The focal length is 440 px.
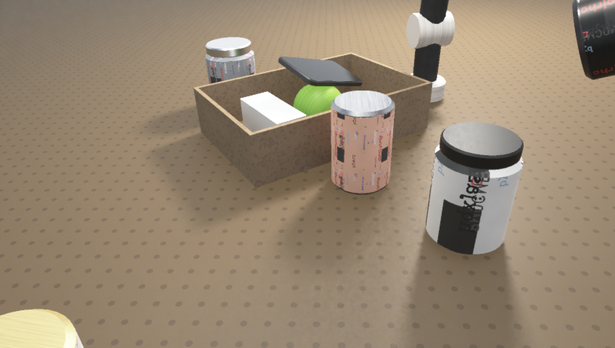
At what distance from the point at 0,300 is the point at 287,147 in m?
0.338

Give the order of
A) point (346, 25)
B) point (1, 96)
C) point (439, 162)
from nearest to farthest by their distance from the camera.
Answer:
point (439, 162)
point (1, 96)
point (346, 25)

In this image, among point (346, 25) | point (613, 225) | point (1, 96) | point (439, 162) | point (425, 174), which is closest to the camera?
point (439, 162)

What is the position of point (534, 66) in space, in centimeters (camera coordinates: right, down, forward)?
(48.0, -22.7, 93.0)

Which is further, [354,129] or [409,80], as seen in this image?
[409,80]

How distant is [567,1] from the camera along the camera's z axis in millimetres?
1489

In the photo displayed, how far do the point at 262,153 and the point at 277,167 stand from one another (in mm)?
33

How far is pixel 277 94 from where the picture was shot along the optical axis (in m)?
0.750

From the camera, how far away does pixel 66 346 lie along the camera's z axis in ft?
0.776

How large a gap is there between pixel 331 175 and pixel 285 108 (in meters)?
0.117

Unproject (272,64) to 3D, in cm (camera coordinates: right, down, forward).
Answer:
(-8.0, -24.7, 100.0)

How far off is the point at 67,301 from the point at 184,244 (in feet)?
0.391

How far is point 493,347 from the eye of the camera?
13.87 inches

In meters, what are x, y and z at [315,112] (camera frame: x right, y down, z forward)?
(0.012, -0.089, 0.634)

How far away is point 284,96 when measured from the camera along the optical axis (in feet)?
2.492

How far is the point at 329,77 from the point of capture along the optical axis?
0.656 meters

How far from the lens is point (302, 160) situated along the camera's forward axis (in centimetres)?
58.6

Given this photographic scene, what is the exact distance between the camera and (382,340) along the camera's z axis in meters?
0.362

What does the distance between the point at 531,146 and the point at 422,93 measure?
0.563ft

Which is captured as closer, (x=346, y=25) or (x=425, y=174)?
(x=425, y=174)

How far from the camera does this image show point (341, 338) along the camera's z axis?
1.197ft

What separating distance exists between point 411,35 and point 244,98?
12.26 inches

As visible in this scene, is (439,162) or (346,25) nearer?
(439,162)
